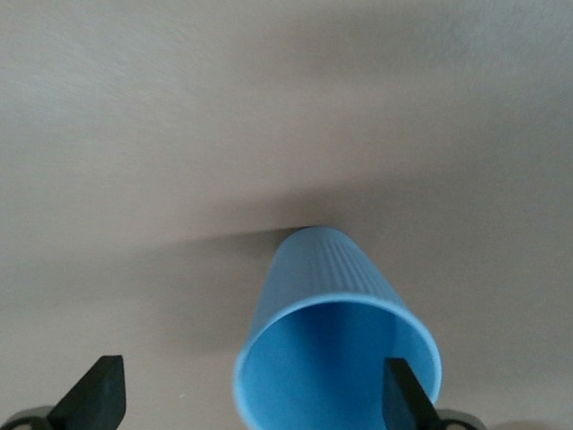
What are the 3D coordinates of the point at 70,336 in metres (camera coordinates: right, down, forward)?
(-0.141, 0.080, 0.283)

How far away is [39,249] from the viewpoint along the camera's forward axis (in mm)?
263

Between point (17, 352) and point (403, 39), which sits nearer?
point (403, 39)

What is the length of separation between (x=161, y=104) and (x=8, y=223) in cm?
11.8

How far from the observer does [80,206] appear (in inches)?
10.04

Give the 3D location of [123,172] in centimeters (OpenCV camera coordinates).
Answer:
(-9.3, -2.4, 25.0)

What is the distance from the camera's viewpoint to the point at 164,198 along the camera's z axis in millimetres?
255

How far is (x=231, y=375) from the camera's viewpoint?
0.297m

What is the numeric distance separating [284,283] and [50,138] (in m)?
0.158

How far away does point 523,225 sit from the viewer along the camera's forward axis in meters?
0.269

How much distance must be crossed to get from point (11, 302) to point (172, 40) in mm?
192

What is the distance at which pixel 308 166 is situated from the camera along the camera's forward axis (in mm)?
252

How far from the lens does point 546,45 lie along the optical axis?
236 mm

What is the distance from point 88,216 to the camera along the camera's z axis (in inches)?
10.13

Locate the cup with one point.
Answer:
[338, 361]

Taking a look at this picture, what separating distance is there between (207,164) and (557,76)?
0.200 meters
